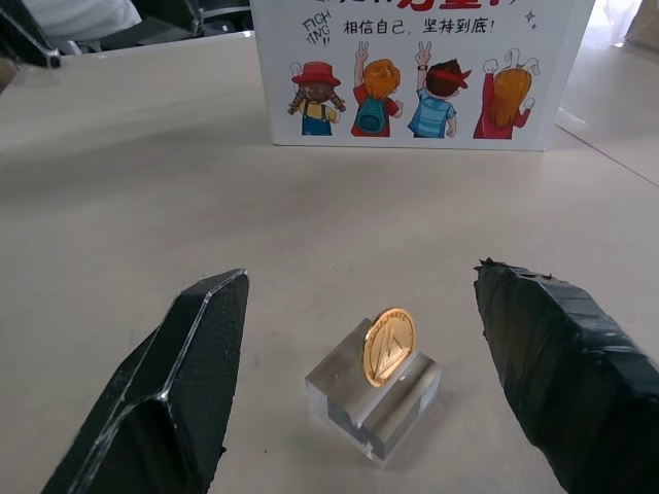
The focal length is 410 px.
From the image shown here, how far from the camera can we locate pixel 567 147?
240 mm

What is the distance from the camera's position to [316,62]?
227mm

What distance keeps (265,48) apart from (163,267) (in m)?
0.14

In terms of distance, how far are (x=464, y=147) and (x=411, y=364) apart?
0.16 m

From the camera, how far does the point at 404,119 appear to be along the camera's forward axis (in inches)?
9.31

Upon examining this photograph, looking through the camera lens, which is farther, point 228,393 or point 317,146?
point 317,146

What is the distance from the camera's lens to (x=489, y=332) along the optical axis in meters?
0.10

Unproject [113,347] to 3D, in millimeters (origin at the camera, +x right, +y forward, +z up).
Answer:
(-85, 163, -41)

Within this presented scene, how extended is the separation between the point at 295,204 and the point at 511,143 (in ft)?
0.43

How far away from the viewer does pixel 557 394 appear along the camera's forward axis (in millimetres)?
68

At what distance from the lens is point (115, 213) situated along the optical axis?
23.2 centimetres

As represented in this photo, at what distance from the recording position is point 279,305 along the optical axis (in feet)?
0.56

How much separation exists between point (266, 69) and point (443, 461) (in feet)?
0.71

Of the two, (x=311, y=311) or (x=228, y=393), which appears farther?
(x=311, y=311)

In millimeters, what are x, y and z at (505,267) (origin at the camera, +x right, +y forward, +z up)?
(41, 91, -5)

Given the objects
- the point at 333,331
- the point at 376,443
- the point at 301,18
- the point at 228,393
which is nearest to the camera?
the point at 228,393

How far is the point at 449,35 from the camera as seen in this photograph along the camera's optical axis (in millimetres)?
203

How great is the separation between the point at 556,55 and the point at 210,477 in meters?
0.23

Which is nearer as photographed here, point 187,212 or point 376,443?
point 376,443

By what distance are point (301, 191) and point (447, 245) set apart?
0.288ft

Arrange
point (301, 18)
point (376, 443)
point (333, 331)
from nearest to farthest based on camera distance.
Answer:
point (376, 443), point (333, 331), point (301, 18)

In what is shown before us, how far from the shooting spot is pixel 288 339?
0.16 m

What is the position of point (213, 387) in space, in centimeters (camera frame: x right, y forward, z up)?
(-2.0, 7.4, -2.6)
